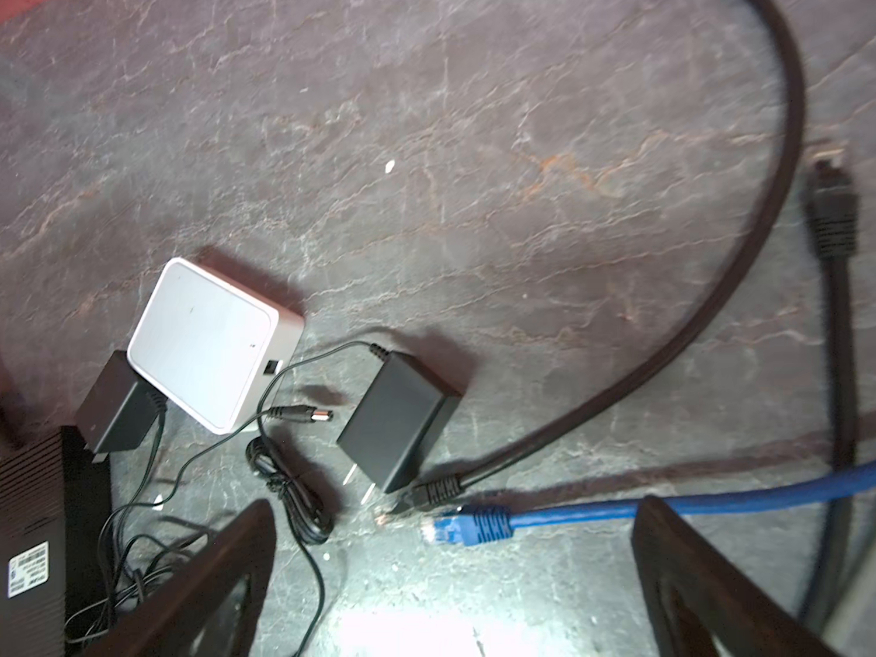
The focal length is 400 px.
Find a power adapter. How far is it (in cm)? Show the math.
Location: (392, 431)
Edges: (366, 475), (428, 369)
Apparent size = √((428 − 366)² + (475 − 369)²) = 123 px
Physical size ≈ 5.2 cm
Depth = focal length × physical size ÷ apparent size = 400 × 5.2 ÷ 123 = 16.9 cm
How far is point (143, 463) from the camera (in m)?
0.257
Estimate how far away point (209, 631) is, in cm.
7.2
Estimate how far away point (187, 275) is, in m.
0.244
